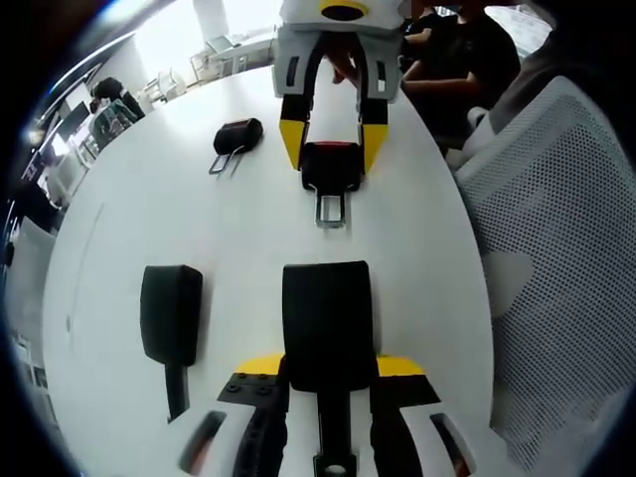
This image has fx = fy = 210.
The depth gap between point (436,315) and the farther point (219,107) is 0.133 meters.
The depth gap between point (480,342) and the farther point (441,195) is 0.049 meters.
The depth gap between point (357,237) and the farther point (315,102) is 0.083 meters.
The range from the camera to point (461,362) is 0.110 meters.
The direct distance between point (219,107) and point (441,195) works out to 0.355 meters.
